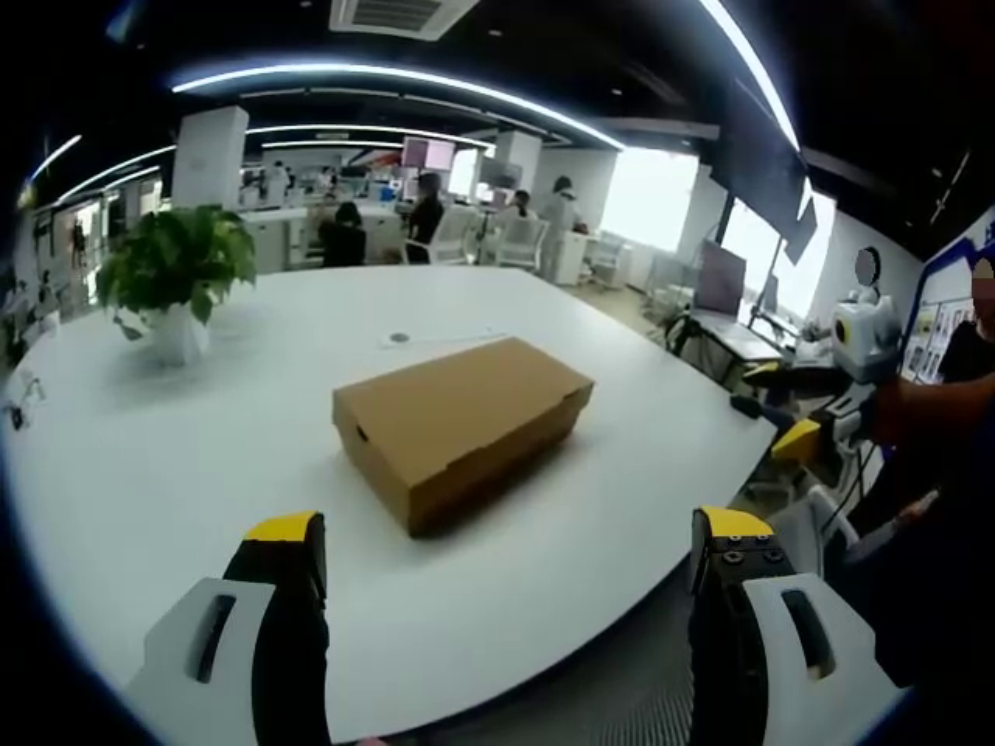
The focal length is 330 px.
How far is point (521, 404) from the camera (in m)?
0.369
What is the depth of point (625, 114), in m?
3.513
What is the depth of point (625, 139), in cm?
451.1
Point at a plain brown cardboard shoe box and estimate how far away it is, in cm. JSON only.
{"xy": [432, 431], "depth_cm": 30.2}
